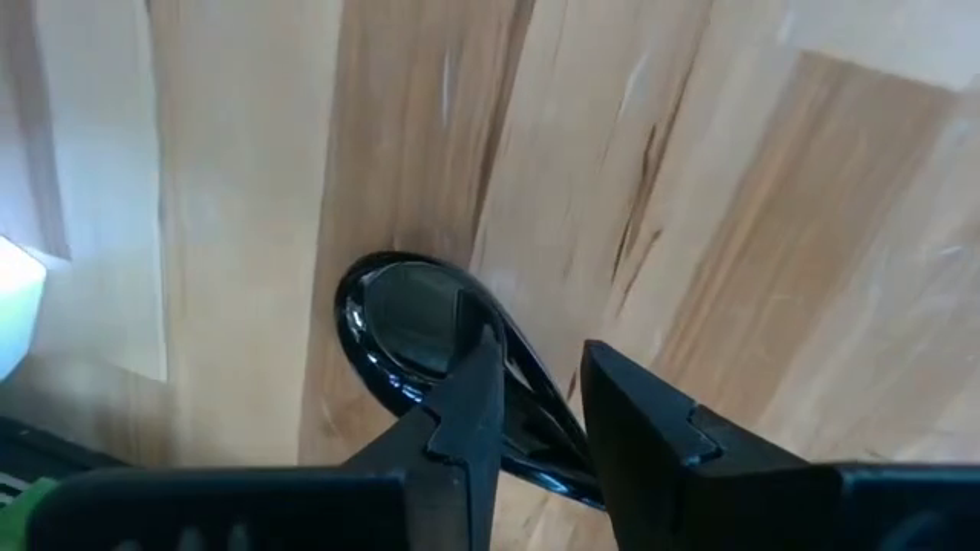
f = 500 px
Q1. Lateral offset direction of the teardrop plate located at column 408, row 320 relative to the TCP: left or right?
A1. left

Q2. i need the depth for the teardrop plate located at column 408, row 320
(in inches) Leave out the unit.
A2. 5.3

